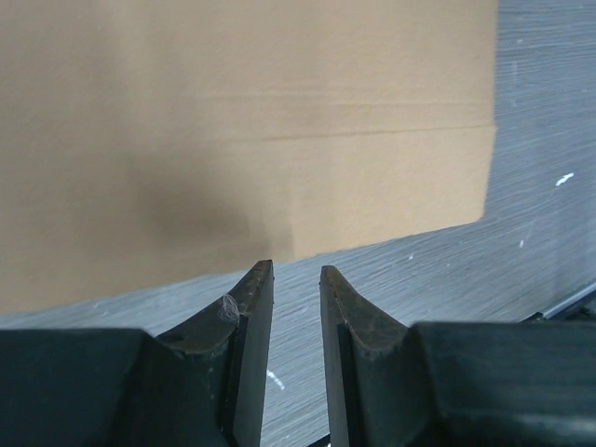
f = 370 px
Operator: how far in front of the tool tip is the box at [243, 122], along the approach
No need to be exact.
Robot: 43 mm
Operator: Where is the box at [243, 122] left-right relative to the gripper fingers, and how far? No need to be exact.
Robot: 20 mm to the left
